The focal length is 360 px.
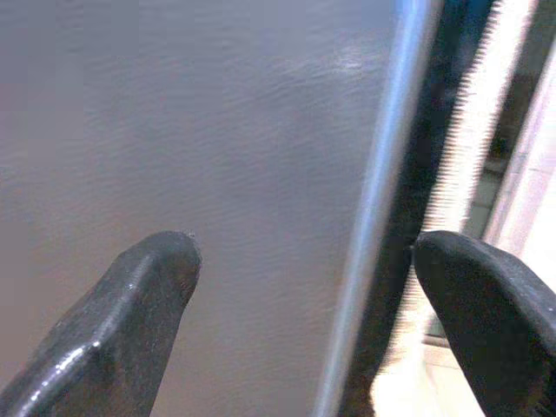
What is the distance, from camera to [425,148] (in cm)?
13.8

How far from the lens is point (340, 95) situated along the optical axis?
0.437ft

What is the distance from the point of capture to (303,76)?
0.131 meters

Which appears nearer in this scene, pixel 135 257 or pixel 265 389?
pixel 135 257

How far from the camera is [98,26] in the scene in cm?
12.8

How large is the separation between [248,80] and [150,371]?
0.104 metres

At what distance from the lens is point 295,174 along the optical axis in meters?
0.144

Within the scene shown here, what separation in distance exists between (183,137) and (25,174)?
0.072 metres

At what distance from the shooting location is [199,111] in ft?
0.449

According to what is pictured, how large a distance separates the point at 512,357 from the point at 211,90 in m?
0.122

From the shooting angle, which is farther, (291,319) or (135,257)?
(291,319)

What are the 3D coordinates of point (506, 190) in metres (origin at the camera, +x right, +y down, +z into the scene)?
(0.774, -0.085, 1.201)

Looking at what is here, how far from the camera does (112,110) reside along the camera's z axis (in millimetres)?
138

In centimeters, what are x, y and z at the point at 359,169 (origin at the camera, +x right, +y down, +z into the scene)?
(3.2, -1.8, 14.3)

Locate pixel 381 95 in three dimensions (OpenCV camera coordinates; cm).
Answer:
(3.9, -4.5, 13.3)

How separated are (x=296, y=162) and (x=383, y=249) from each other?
2.12 inches

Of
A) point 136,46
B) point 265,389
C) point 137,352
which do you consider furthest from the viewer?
point 265,389

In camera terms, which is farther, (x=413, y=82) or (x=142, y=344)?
(x=413, y=82)

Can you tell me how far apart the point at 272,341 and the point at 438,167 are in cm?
10.9

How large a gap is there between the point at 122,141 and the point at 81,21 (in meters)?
0.045

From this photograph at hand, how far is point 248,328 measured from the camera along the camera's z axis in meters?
0.169

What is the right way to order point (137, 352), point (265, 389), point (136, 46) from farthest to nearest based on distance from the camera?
point (265, 389), point (136, 46), point (137, 352)

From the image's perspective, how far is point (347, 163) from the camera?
5.58 inches
